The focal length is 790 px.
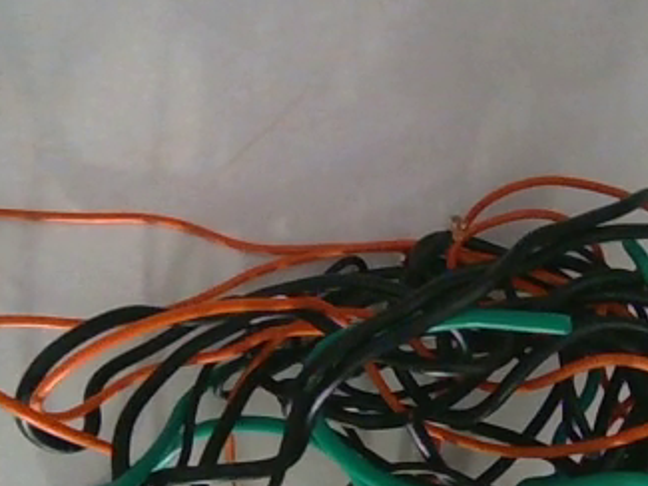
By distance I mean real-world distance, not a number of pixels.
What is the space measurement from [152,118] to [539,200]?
0.082 m

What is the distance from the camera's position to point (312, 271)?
0.161 metres

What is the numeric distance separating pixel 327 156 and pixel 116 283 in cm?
4.9

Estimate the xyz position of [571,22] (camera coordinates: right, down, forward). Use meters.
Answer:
(0.054, -0.048, 0.169)

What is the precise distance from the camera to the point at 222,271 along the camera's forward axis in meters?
0.159

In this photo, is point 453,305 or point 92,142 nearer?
point 453,305

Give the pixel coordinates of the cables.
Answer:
[429,391]

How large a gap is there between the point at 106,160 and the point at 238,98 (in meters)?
0.028

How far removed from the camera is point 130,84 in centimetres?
15.8

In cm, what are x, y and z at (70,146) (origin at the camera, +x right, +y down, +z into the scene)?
(-4.9, -1.9, 15.6)

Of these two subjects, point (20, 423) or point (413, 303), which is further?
point (20, 423)

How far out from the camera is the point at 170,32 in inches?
6.25

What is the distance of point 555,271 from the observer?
0.136 metres

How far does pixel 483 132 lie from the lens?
0.166 m

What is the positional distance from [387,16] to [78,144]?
0.067 m

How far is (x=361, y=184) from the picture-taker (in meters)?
0.163

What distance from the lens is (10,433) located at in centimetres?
15.4

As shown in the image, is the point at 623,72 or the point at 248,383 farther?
the point at 623,72
